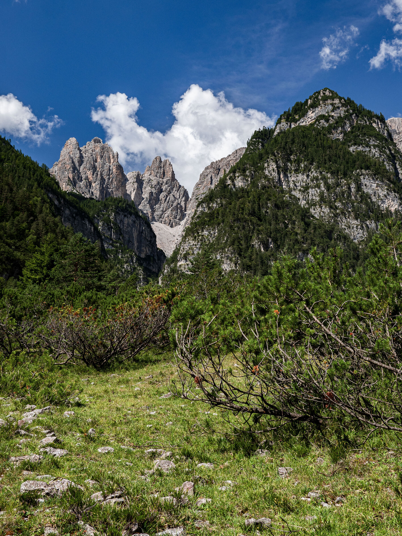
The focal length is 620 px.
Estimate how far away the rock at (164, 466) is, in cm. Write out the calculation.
Opposite edges: (153, 463), (175, 468)
Physical span ≈ 19.4 cm
Apparent span = sqrt((175 - 153)^2 + (468 - 463)^2) = 23 px
Depth = focal length * physical span / apparent span = 620 * 19.4 / 23 = 523.0 cm
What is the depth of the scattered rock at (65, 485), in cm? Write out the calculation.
Opposite edges: (49, 494), (82, 487)
Physical span ≈ 27.2 cm
Apparent span = sqrt((82 - 49)^2 + (494 - 487)^2) = 34 px
Depth = focal length * physical span / apparent span = 620 * 27.2 / 34 = 496.0 cm
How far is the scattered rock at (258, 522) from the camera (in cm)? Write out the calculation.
Opposite edges: (244, 522), (271, 522)
Physical span ≈ 18.1 cm
Apparent span = 271 - 244 = 27 px
Depth = focal length * physical span / apparent span = 620 * 18.1 / 27 = 415.6 cm
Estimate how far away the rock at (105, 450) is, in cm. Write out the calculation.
Opposite edges: (97, 450), (114, 448)
Physical span ≈ 16.8 cm
Apparent span = sqrt((114 - 97)^2 + (450 - 448)^2) = 17 px
Depth = focal length * physical span / apparent span = 620 * 16.8 / 17 = 612.7 cm
